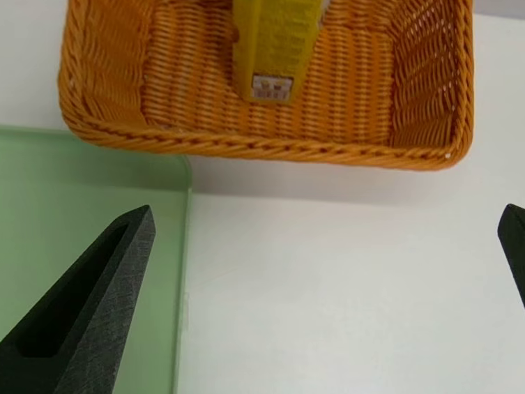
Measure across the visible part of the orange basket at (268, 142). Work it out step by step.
Real size: about 29.8 cm
Edge pixels: (58, 77), (473, 77)
Apparent size = 473 - 58 = 415 px
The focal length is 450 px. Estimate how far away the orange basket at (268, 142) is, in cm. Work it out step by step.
Depth = focal length * real size / apparent size = 450 * 29.8 / 415 = 32.3 cm
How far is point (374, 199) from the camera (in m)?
0.412
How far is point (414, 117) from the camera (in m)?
0.387
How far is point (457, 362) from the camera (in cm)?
39.6
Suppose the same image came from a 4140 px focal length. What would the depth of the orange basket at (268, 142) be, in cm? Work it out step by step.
Depth = focal length * real size / apparent size = 4140 * 29.8 / 415 = 297.3 cm
